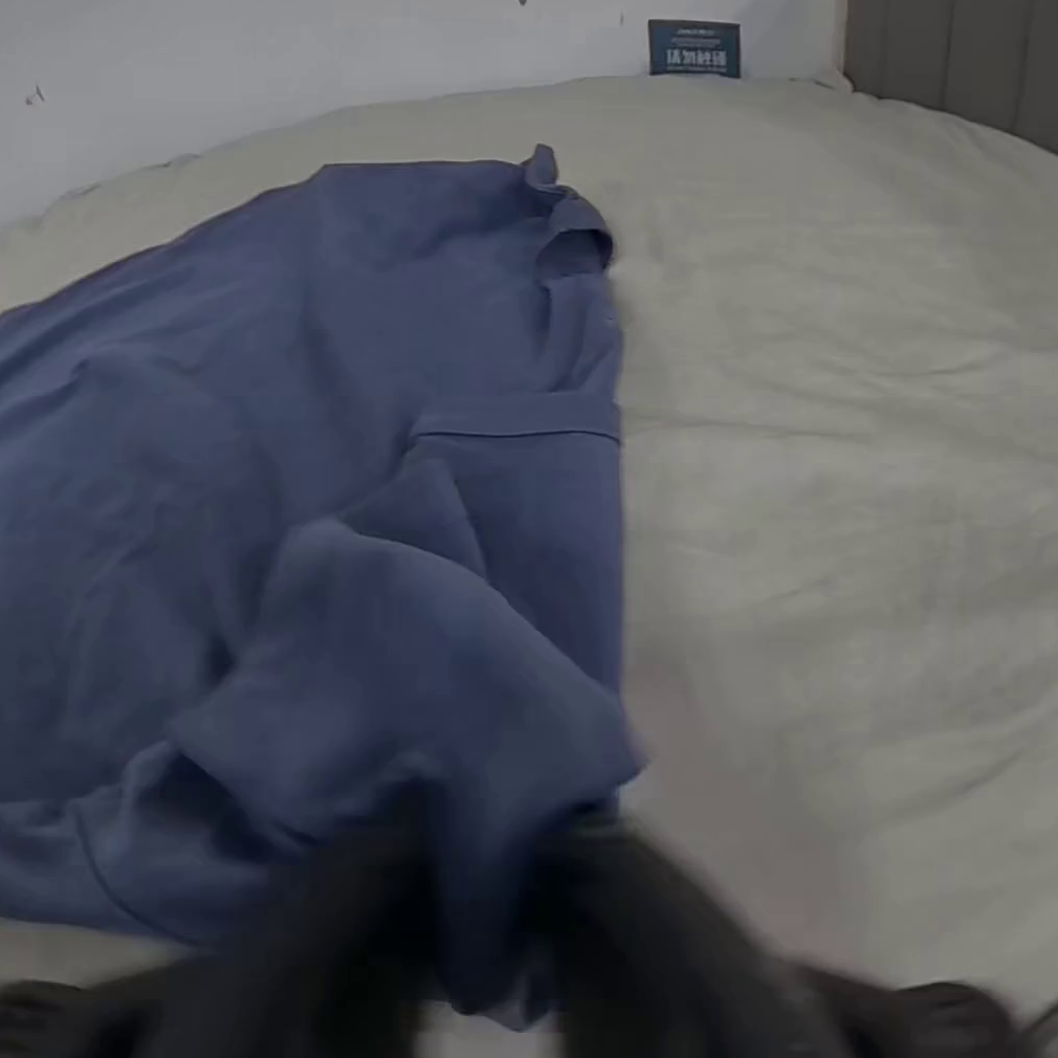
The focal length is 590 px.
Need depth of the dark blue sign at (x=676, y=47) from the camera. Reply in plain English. From where the picture was taken, the dark blue sign at (x=676, y=47) is about 82.2 cm away.
